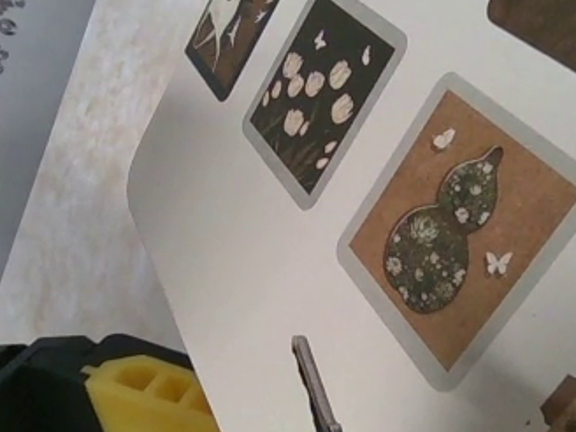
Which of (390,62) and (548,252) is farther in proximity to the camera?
(390,62)

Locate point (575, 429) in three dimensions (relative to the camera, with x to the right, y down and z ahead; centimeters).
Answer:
(3.5, 2.6, 8.1)

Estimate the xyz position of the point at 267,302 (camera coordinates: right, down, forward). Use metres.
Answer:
(-0.004, 0.018, 0.141)

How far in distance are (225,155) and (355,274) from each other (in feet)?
0.199

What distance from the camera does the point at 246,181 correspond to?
0.158 meters

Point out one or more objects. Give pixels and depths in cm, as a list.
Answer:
- key [325,418]: 9.4 cm

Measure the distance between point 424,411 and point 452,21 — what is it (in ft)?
0.213

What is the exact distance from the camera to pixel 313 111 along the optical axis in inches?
5.69

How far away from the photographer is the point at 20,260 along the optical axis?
0.571 meters

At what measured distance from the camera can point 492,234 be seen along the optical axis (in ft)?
0.325

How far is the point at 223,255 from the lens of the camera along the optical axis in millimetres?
159

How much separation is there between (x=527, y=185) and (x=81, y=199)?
434mm

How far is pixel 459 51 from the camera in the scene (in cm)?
11.4

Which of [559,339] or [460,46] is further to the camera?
[460,46]

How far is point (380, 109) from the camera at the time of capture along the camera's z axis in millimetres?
127

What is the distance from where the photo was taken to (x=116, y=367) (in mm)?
201
